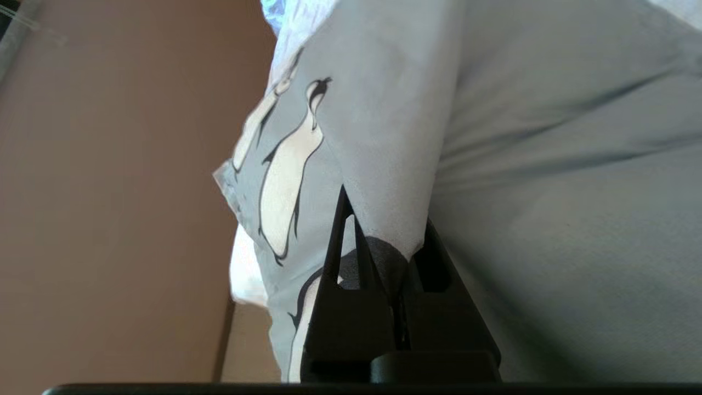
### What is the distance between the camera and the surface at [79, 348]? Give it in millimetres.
1232 millimetres.

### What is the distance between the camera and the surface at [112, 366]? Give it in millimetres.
1296 millimetres.

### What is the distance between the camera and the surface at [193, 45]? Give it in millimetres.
1738 millimetres.

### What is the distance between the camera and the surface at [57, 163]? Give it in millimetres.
1258 millimetres.

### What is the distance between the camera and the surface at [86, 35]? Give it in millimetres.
1384 millimetres.

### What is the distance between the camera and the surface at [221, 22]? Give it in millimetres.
1887 millimetres.

